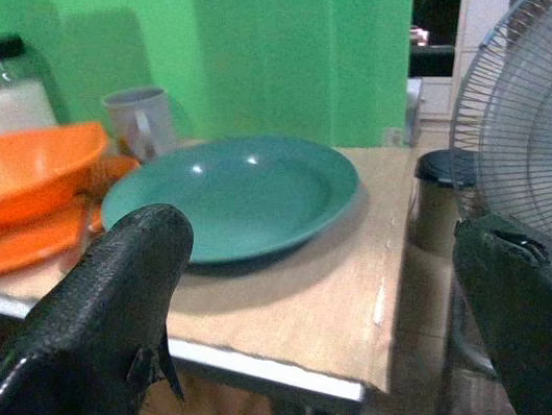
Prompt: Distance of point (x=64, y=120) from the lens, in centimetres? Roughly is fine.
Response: Roughly 65 cm

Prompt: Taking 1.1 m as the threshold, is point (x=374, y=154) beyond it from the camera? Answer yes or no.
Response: No

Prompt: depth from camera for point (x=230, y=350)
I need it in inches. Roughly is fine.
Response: Roughly 11 in

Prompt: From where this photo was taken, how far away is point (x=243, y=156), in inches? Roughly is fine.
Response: Roughly 19 in

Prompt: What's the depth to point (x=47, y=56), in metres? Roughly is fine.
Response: Roughly 0.61 m

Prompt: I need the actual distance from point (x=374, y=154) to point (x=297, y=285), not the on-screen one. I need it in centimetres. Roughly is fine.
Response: Roughly 24 cm

